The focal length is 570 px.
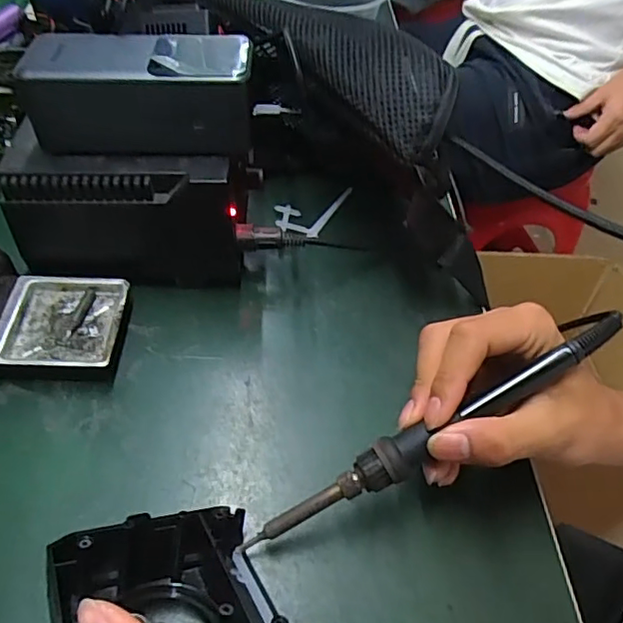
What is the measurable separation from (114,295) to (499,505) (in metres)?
0.267

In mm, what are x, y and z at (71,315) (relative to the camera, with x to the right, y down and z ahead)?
(-153, 3, 360)

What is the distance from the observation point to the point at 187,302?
388mm

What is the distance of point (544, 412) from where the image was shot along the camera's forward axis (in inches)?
10.74

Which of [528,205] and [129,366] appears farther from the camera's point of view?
[528,205]

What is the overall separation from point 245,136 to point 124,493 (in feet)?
0.703

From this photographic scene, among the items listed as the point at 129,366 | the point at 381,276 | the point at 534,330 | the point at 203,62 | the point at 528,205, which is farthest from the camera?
the point at 528,205

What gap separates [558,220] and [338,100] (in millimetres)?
775

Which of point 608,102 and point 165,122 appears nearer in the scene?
point 165,122

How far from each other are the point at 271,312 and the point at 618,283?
77.1cm

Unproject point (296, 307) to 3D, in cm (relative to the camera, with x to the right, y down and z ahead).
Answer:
(-1.1, -0.3, 39.3)

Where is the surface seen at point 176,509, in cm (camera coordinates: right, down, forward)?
(-7.1, 10.4, 29.5)

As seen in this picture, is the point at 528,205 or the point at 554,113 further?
the point at 528,205

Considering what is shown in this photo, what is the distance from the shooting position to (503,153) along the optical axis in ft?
2.832

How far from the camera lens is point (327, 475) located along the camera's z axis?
0.312 meters

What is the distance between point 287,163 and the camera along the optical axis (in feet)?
1.606

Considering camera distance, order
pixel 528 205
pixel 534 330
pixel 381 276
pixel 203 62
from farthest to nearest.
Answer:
pixel 528 205 → pixel 381 276 → pixel 203 62 → pixel 534 330

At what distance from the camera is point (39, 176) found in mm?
333

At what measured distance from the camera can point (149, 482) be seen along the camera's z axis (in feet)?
0.996

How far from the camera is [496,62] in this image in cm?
85.5

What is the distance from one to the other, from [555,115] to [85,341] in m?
0.746

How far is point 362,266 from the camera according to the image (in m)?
0.418

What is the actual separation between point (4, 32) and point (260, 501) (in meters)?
0.508
